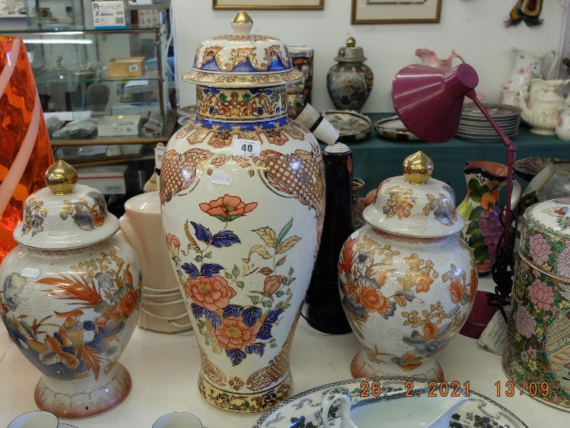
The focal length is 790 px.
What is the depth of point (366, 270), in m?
1.114
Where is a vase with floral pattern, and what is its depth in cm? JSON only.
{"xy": [242, 216], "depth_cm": 103.5}
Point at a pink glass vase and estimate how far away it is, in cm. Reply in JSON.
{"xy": [0, 139], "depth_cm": 121.8}
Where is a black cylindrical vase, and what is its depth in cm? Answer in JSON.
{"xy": [331, 243], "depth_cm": 126.5}
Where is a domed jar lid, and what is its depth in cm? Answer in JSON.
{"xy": [242, 59], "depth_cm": 104.1}
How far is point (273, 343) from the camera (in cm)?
113.5
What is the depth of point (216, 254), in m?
1.059
